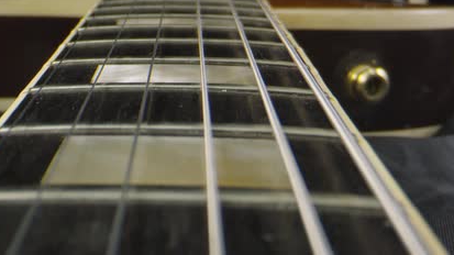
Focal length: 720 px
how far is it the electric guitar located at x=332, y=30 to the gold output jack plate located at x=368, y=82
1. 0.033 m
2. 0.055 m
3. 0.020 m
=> 1
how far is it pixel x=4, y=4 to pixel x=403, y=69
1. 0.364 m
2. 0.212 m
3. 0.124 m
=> 2
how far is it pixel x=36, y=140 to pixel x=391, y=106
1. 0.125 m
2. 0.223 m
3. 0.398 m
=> 2
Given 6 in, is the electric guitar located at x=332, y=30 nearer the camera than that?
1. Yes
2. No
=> 2
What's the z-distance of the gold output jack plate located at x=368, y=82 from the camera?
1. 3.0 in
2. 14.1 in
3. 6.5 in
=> 2
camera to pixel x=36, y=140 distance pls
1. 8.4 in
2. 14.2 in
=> 1
